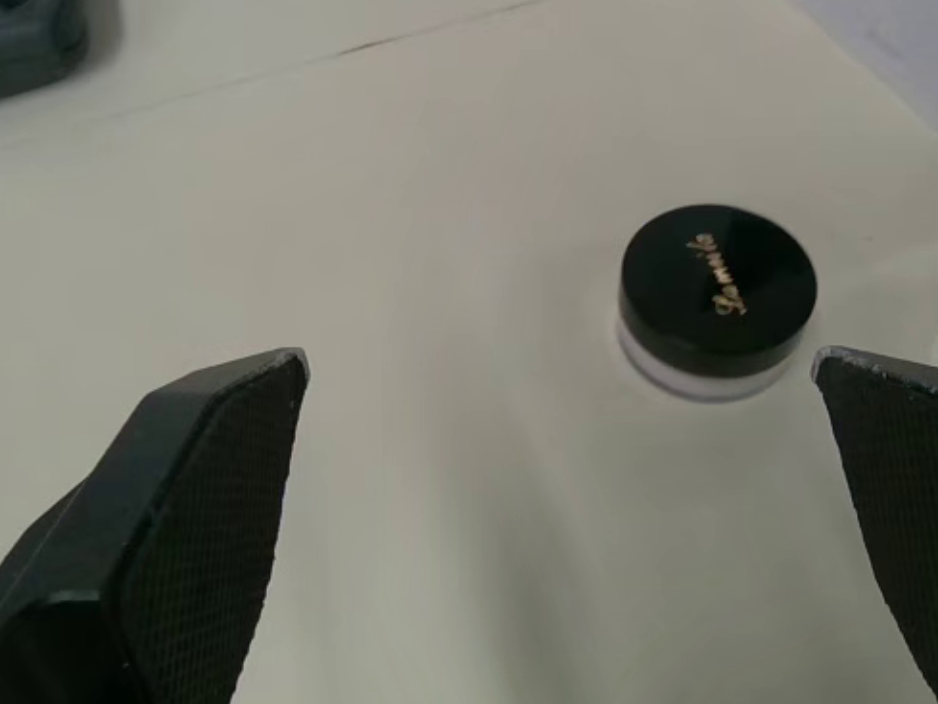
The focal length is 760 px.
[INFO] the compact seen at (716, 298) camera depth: 0.205 m.
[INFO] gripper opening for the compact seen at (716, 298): 0.051 m.
